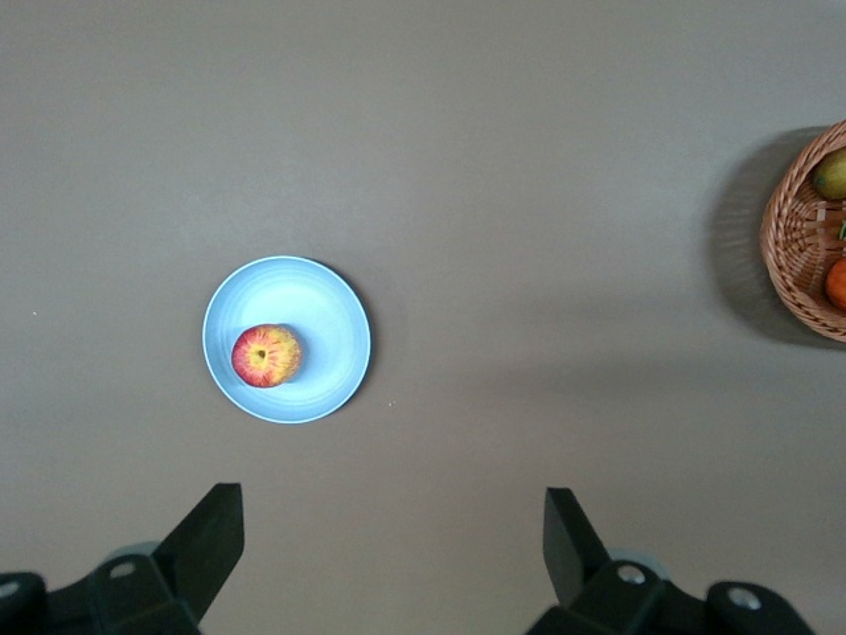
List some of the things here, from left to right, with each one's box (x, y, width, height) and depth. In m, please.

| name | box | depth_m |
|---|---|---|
| blue plate | [202, 257, 169, 166] | 0.614 |
| red apple | [231, 324, 70, 64] | 0.566 |
| brown wicker basket | [760, 120, 86, 223] | 0.574 |

